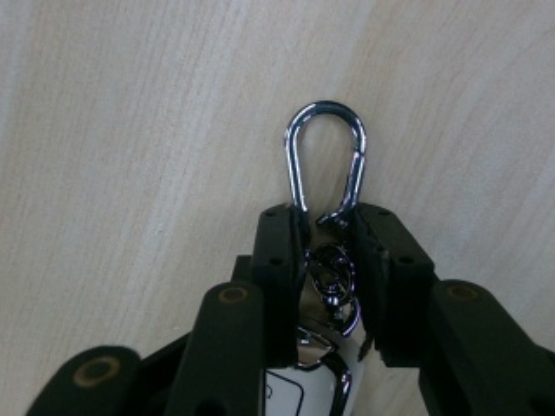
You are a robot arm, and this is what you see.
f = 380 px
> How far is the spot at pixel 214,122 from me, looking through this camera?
0.10m
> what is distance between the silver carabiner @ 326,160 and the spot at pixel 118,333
0.09m
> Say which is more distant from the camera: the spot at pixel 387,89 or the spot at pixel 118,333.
the spot at pixel 118,333
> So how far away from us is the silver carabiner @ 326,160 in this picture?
0.10m
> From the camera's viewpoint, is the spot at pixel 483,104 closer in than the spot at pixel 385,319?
no
